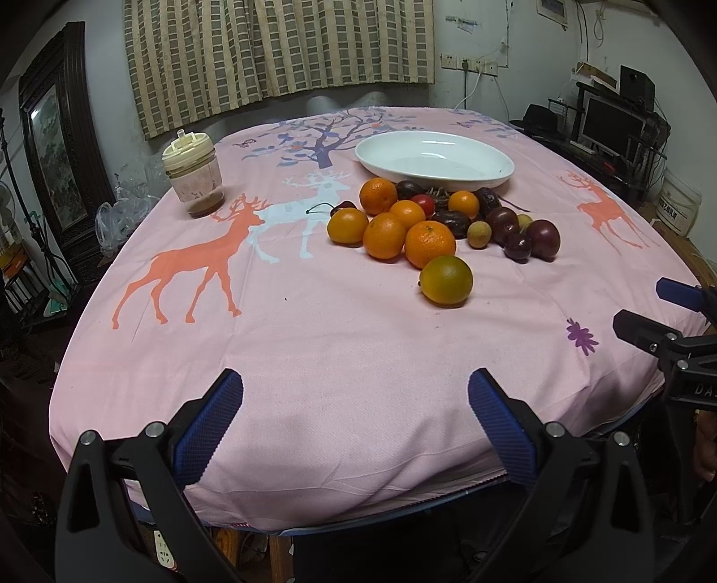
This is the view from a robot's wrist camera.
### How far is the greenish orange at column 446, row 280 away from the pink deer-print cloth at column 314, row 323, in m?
Around 0.102 m, point to point.

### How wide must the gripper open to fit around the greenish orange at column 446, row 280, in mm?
About 40 mm.

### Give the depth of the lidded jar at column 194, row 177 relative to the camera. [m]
Depth: 0.316 m.

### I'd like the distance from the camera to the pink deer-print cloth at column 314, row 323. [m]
Approximately 0.205 m.

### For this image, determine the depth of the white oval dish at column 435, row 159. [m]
The depth is 0.424 m.

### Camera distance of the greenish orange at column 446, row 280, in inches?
Looks like 7.5 in.

